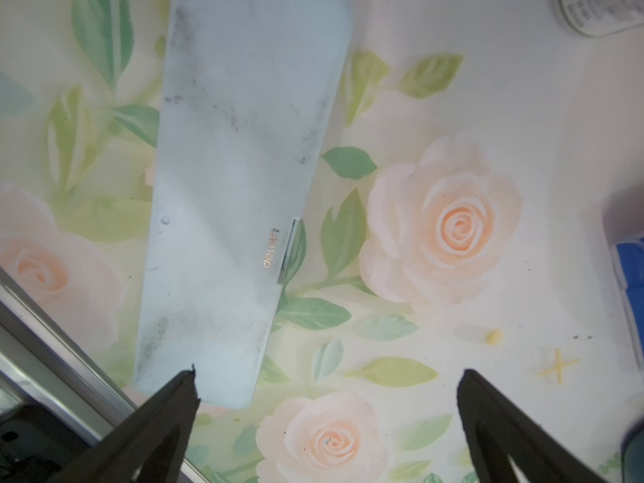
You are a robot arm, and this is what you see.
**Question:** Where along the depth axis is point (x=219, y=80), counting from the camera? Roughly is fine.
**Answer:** 10 centimeters

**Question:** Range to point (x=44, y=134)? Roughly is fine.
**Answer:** 13 centimeters

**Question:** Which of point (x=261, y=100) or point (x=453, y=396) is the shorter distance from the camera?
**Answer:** point (x=261, y=100)

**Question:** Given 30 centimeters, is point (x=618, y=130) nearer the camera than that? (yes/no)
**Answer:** yes

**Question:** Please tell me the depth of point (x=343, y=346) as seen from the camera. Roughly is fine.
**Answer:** 18 centimeters

